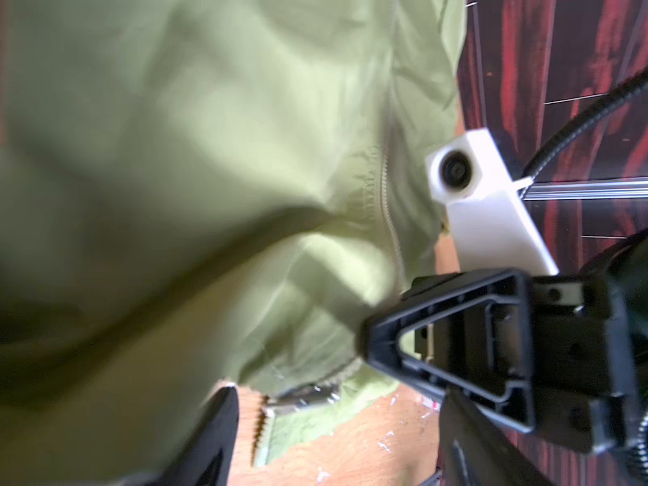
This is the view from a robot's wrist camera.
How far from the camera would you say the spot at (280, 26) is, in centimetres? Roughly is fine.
About 11 cm.
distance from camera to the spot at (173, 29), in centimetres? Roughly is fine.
About 10 cm.
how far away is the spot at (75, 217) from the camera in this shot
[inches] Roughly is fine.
About 4 in.
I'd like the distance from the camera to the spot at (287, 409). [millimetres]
About 182 mm.
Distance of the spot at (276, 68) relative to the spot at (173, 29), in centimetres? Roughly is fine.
About 4 cm.
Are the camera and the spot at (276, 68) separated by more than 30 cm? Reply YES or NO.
NO.
